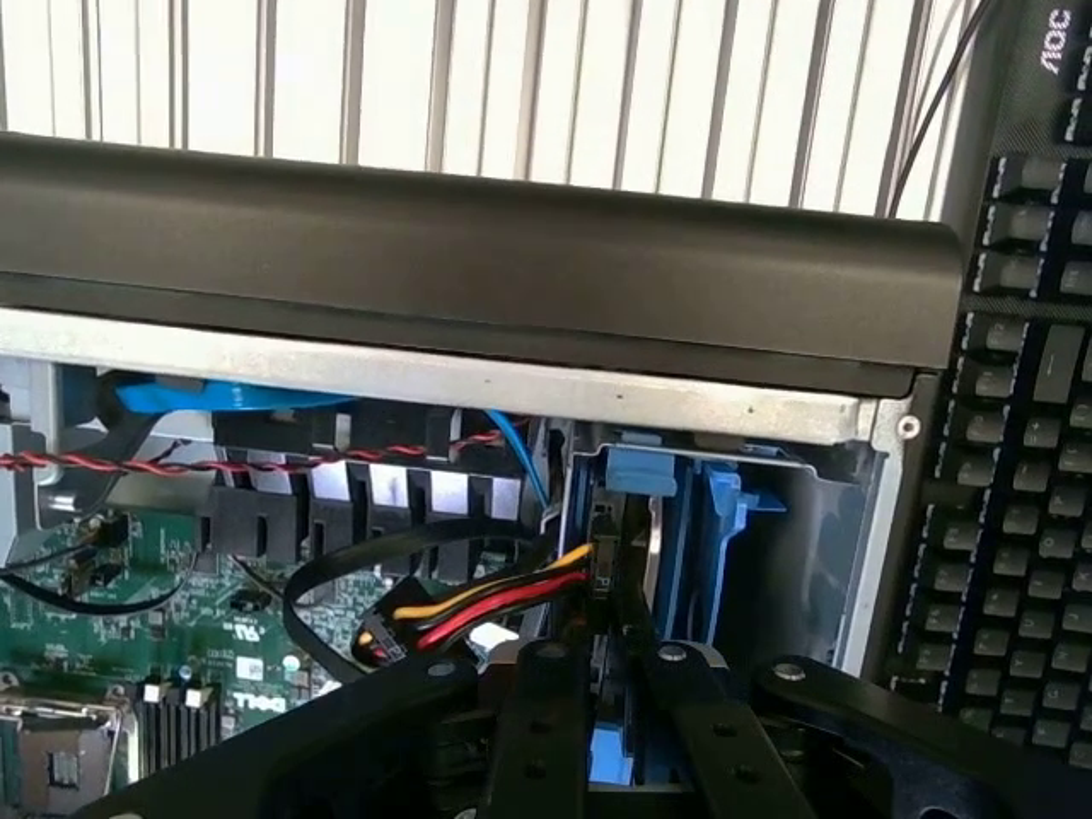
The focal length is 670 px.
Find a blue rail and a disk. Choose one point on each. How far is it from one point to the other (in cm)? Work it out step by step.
Blue rail: pixel (635, 470), depth ≈ 16.0 cm
Disk: pixel (638, 522), depth ≈ 17.0 cm
Gap in the image plane ≈ 1.4 cm
Depth gap = 17.0 − 16.0 = 1.0 cm
Distance = √(gap in the image plane² + depth gap²) = √(1.4² + 1.0²) = 1.7 cm
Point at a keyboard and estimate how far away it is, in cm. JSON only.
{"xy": [1024, 442], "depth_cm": 27.7}
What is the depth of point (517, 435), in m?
0.21
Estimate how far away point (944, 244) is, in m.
0.14
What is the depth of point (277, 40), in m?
0.30
